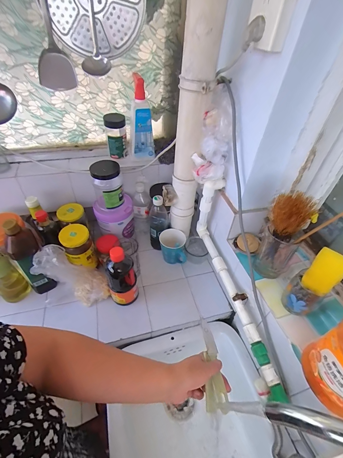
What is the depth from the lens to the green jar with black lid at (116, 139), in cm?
71.4
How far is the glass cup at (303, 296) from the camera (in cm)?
49.4
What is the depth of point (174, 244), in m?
0.738
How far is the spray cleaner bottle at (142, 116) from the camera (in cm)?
69.6
